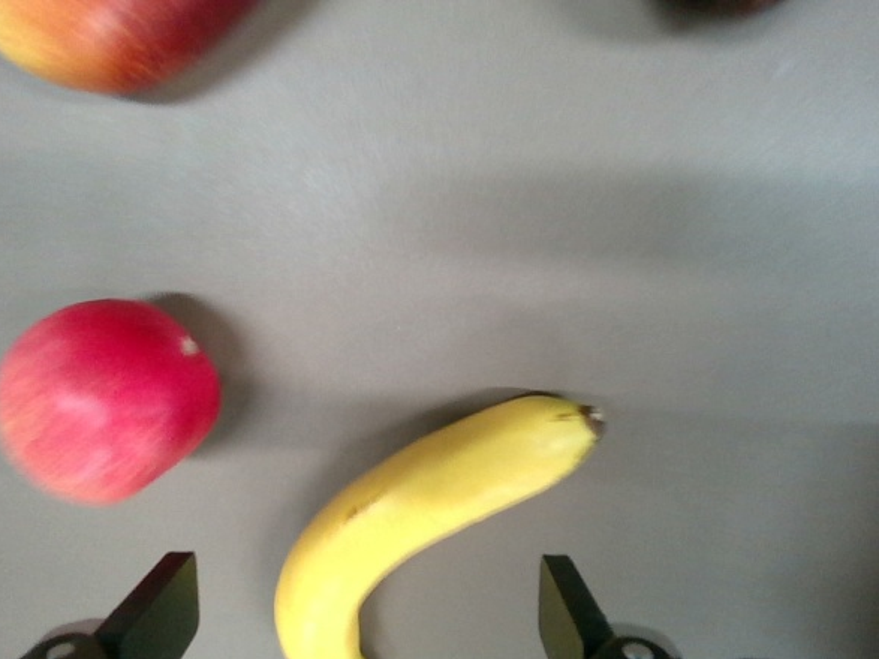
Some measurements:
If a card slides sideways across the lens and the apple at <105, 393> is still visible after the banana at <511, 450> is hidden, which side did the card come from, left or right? Right.
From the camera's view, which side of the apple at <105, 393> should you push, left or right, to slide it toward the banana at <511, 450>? Left.
